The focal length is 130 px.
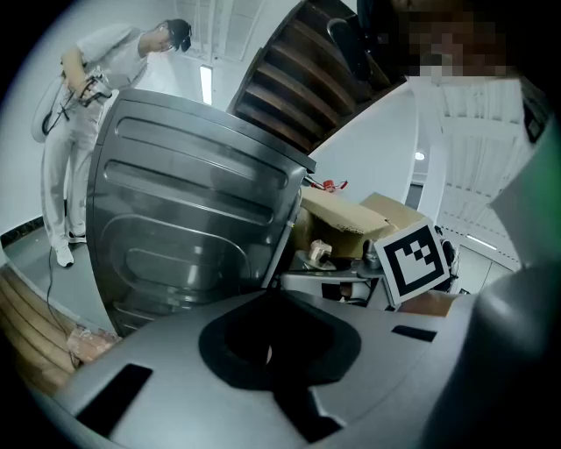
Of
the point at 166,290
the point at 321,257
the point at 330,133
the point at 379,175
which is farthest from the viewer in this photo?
the point at 330,133

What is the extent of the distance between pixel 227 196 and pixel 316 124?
74.49 inches

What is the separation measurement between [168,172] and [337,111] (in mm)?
1969

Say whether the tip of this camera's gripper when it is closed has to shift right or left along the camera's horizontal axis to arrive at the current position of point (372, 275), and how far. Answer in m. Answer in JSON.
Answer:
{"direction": "right", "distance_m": 0.089}

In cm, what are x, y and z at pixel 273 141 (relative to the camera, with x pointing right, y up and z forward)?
(-1.1, 18.8, 27.4)

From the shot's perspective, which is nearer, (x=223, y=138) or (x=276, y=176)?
(x=223, y=138)

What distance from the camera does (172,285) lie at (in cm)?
27.0

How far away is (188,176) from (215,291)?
0.305 metres

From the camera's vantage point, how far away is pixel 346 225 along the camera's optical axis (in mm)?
290

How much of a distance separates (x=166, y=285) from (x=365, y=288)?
421 millimetres

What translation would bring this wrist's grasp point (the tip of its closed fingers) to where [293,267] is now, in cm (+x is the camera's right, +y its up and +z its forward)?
(1.2, -0.7, 6.9)

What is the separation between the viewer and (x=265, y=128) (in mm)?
1612

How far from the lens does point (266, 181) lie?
0.977 feet

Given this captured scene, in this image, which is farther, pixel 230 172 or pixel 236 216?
pixel 236 216

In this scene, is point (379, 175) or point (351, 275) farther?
point (379, 175)

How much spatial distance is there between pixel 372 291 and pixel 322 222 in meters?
0.537

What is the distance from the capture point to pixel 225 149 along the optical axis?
0.243 meters

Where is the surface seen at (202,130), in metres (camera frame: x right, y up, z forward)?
(-0.154, 0.188, 0.210)

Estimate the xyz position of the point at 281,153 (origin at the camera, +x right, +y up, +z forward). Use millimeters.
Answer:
(7, 167, 290)

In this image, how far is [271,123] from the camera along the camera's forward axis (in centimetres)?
149.9

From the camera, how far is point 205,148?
0.226 meters

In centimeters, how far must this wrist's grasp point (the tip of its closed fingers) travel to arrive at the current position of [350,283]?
7.3

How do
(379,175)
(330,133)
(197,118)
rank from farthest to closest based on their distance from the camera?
(330,133) → (379,175) → (197,118)

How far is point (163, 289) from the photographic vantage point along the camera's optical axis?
0.860ft

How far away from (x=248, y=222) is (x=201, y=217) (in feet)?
0.354

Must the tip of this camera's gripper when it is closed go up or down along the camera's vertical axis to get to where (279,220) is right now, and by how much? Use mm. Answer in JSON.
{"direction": "up", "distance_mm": 61}

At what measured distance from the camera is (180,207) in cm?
23.9
